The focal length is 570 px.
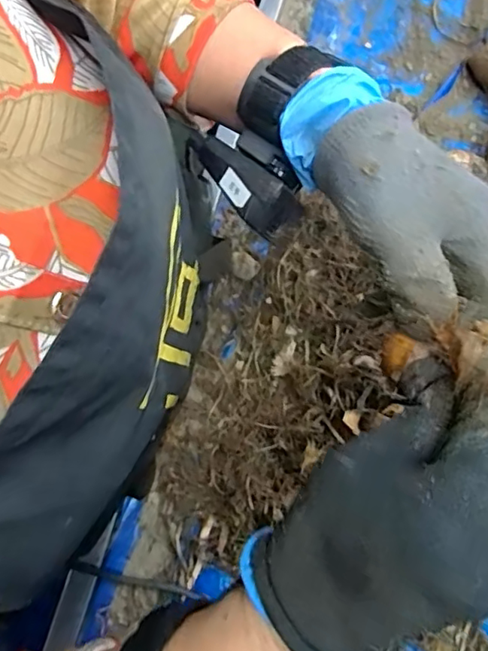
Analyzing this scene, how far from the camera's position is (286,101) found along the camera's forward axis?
276mm

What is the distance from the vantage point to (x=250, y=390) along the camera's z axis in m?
0.447

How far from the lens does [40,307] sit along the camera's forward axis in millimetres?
211

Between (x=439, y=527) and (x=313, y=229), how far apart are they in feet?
1.080

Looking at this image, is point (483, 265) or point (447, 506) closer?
point (447, 506)

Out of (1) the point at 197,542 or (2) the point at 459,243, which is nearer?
(2) the point at 459,243

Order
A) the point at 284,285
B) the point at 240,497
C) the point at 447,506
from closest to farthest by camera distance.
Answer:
the point at 447,506
the point at 240,497
the point at 284,285

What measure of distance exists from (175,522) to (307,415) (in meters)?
0.131

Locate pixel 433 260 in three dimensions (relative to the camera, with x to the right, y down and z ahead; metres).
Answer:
(0.078, -0.027, 0.226)

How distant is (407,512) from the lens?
0.603 ft

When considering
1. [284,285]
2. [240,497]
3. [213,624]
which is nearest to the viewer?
[213,624]

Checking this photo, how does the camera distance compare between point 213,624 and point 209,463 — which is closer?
point 213,624

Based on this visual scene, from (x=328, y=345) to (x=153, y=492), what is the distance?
0.578 feet

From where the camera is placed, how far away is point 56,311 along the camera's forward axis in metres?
0.216

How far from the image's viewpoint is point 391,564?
0.610 ft

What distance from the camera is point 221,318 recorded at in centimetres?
47.1

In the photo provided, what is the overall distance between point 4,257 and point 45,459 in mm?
75

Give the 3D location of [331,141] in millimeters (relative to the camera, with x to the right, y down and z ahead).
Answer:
(42, -88, 262)

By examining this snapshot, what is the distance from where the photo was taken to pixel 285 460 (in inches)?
16.86

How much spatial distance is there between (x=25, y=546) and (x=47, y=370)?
8.9 cm

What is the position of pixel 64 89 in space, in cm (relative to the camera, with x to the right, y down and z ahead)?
(-6.6, -8.8, 20.9)

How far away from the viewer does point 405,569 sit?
18.3cm

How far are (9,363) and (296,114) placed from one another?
169 mm
